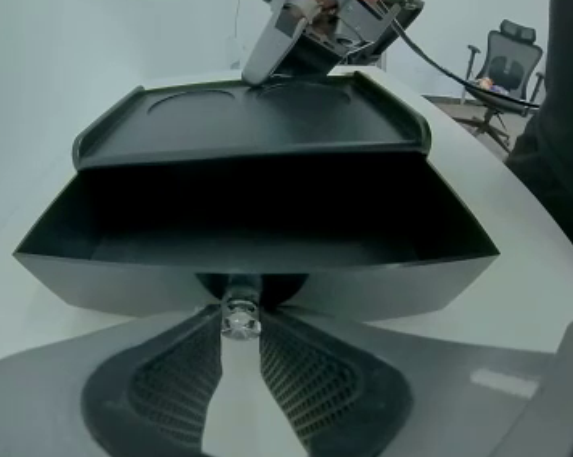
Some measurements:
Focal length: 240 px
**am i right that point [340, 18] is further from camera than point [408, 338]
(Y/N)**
Y

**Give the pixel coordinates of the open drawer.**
[256, 227]

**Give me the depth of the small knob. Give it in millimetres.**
Somewhere near 107 millimetres.

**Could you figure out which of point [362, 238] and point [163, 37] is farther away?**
That's point [163, 37].

